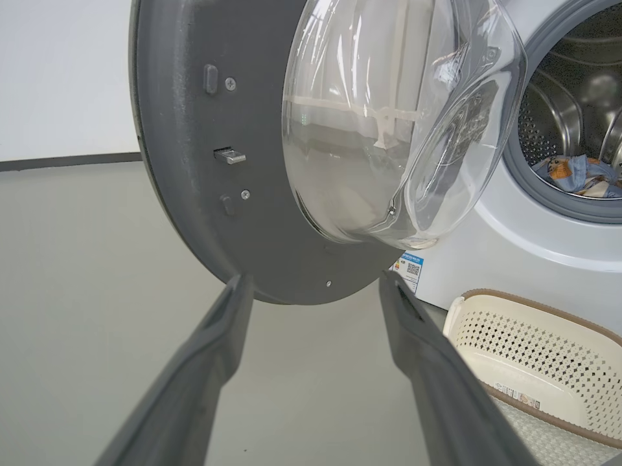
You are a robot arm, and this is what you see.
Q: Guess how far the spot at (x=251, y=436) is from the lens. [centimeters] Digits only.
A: 48.7
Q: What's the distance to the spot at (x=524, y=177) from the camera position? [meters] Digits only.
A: 0.491
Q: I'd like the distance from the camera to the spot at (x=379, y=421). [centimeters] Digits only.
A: 50.4
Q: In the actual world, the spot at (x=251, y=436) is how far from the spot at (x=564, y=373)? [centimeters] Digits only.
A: 54.9
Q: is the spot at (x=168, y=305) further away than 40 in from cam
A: no
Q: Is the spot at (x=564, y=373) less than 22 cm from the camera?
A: no
